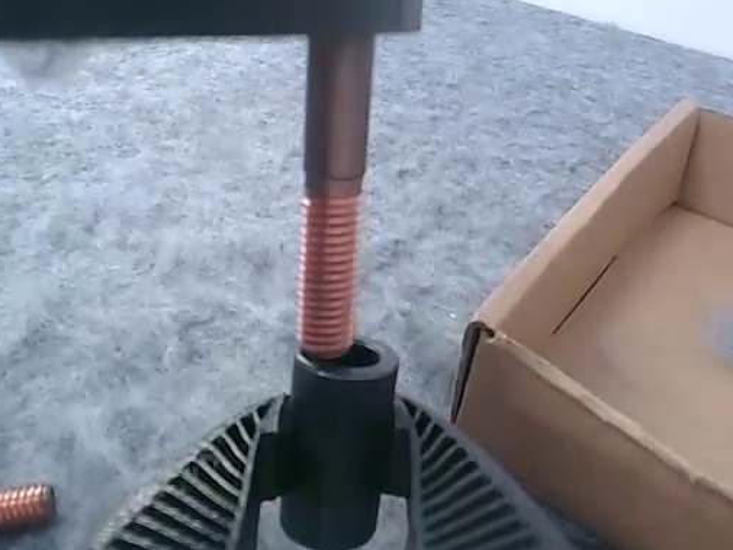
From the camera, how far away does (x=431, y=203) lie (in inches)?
9.98

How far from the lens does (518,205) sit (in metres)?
0.25

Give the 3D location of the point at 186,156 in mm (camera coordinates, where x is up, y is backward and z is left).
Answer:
(50, -278, 76)

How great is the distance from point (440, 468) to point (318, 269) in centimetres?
3.5

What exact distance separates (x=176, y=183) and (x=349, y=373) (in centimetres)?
18.6

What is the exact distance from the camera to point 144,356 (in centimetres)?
20.2

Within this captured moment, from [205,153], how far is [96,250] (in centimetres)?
6.5

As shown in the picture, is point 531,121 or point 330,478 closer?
point 330,478

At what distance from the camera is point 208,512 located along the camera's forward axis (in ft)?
0.29

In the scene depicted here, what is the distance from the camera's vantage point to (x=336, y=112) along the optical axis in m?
0.10

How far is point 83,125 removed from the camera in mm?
290

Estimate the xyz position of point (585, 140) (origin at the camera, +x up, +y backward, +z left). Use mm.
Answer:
(59, -291, -96)

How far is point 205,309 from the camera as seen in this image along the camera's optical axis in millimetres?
217

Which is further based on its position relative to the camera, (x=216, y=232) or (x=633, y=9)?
(x=633, y=9)

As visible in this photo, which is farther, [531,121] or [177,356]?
[531,121]

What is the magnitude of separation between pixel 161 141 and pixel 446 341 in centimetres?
15.8

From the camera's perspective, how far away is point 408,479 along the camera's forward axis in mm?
105

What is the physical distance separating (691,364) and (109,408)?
0.562 feet

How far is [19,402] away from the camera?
18.7 centimetres

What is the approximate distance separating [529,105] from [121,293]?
20.2 cm

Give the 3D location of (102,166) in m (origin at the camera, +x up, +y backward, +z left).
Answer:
(0.045, -0.273, 0.110)

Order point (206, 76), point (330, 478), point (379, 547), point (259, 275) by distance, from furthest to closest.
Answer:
point (206, 76)
point (259, 275)
point (379, 547)
point (330, 478)

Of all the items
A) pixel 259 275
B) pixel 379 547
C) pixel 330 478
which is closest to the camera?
pixel 330 478
